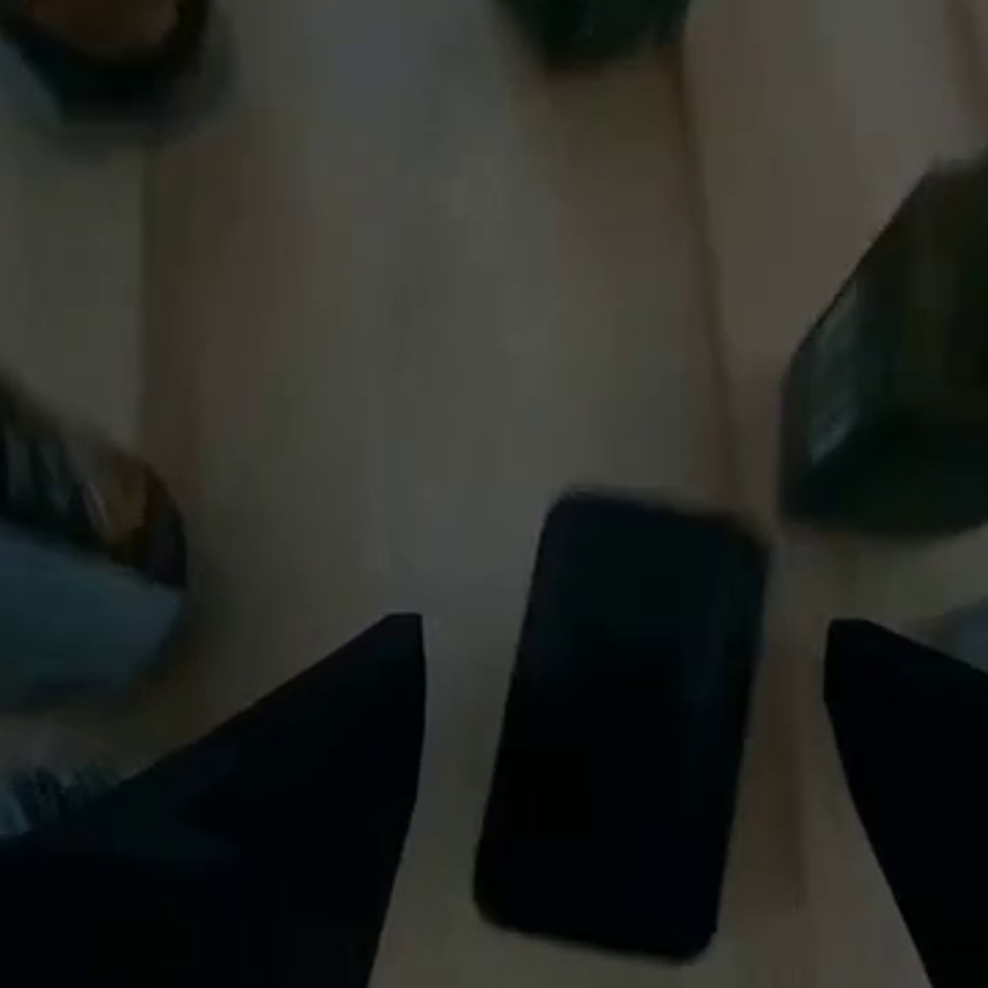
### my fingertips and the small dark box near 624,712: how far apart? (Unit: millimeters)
9 millimeters

